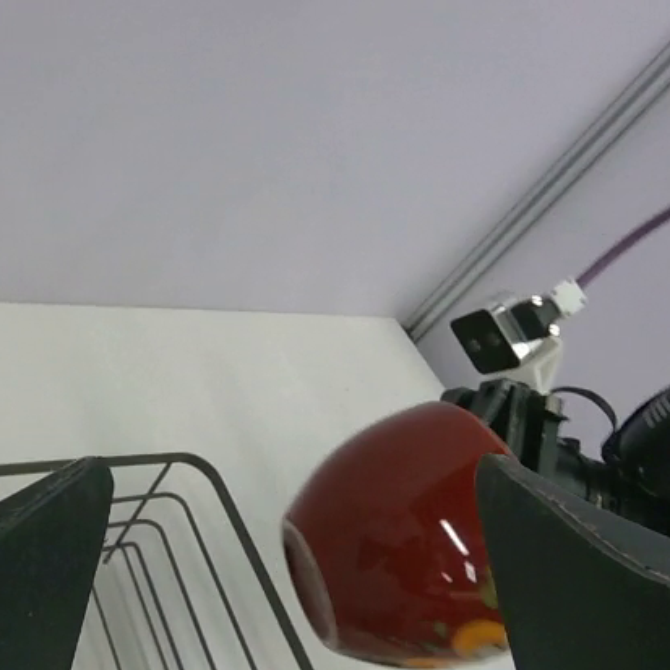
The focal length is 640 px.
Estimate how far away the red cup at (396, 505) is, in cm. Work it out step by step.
True span ≈ 9.5 cm
Edges: (395, 665), (397, 414)
Span in the image = √((397 - 395)² + (665 - 414)²) = 251 px
Distance from the camera = focal length × true span / span in the image = 640 × 9.5 / 251 = 24.2 cm
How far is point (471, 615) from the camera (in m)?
0.218
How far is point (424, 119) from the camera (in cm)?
62.3
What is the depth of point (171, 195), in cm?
54.7
